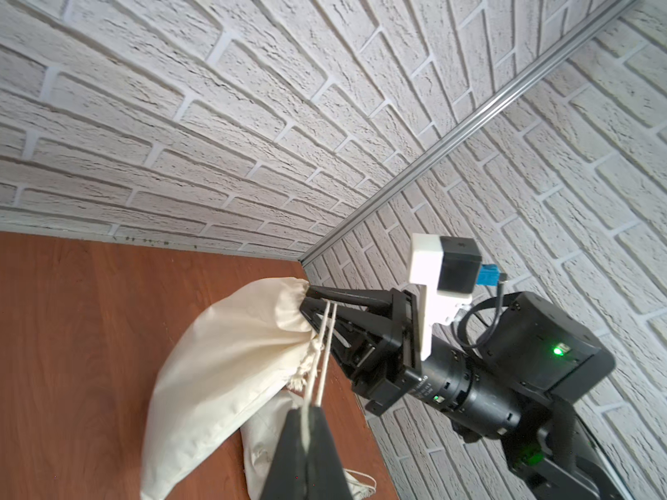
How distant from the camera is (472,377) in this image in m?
0.248

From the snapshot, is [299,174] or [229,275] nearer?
[299,174]

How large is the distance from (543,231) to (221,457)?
0.763 m

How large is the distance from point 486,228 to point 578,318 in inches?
9.43

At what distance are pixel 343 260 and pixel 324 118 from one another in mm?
472

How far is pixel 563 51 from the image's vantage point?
25.79 inches

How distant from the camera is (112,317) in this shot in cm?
41.8

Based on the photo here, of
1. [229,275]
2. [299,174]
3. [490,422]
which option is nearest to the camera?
[490,422]

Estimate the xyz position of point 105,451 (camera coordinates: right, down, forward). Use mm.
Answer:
(-299, 247, 331)

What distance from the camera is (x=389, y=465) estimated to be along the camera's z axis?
0.779 meters

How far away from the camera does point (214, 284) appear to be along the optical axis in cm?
60.9

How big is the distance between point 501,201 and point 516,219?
5.0 centimetres

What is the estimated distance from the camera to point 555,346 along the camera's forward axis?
0.215m

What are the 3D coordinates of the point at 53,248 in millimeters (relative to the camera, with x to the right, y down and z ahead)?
(-445, -3, 403)

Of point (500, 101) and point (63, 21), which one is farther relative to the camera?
point (500, 101)

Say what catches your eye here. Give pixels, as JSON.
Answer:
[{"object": "bag", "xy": [224, 368]}]

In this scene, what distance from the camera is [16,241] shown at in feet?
1.211

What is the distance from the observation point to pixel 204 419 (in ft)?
0.768
